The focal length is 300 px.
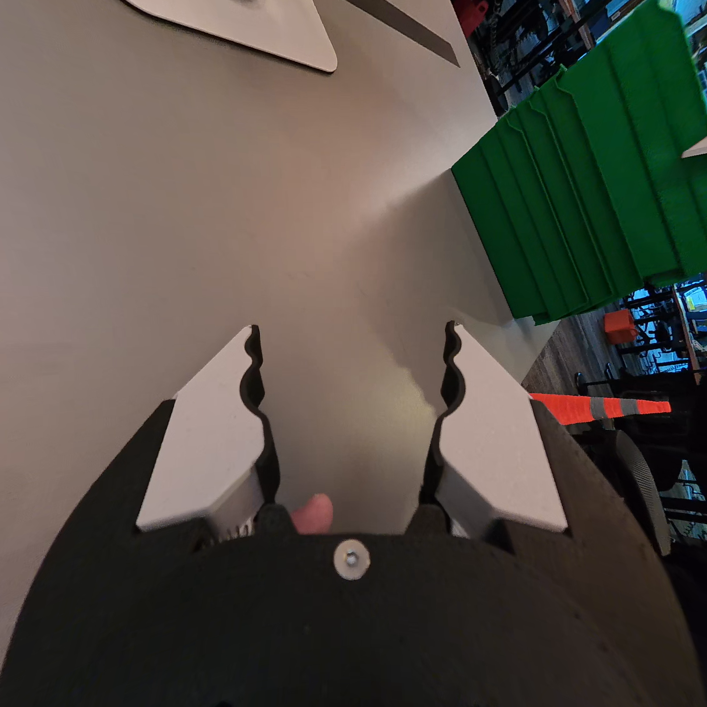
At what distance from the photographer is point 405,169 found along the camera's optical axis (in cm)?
38.3

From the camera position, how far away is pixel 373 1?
0.428 meters

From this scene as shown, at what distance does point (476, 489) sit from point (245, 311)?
185 millimetres

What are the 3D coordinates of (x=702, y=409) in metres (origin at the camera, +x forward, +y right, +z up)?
(1.332, 1.569, -0.252)

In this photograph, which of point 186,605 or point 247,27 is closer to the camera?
point 186,605

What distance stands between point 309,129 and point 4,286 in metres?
0.265

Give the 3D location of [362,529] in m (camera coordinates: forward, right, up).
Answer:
(0.226, 0.007, -0.134)

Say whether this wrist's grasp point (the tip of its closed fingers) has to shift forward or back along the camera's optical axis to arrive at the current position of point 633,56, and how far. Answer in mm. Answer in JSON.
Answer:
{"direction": "forward", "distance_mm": 161}

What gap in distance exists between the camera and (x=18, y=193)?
0.479 feet

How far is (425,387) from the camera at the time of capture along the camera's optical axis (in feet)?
1.018

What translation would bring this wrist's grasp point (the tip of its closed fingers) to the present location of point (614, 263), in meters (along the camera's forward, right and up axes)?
(0.226, 0.332, 0.100)

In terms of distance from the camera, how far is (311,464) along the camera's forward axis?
0.212 m

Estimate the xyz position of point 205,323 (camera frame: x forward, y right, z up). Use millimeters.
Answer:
(188, -94, 19)

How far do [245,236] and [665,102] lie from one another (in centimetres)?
45.3

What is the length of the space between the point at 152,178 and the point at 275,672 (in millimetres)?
242

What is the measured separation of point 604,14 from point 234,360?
7.496m

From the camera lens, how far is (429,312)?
0.347 m

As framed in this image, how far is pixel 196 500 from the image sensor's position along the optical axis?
6.2 cm

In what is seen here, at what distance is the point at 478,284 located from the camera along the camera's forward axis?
44.2cm

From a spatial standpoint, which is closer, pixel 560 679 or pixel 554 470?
pixel 560 679

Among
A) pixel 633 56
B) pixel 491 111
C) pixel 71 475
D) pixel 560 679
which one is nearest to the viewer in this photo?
pixel 560 679

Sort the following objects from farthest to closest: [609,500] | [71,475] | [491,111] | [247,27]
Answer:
[491,111] > [247,27] > [71,475] > [609,500]

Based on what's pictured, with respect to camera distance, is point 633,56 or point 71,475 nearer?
point 71,475

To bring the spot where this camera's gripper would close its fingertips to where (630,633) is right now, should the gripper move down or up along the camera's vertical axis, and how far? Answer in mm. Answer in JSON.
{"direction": "down", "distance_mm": 57}

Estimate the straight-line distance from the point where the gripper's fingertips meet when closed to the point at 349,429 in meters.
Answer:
0.116

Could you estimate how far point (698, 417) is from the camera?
133.0 centimetres

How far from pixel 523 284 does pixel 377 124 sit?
0.310m
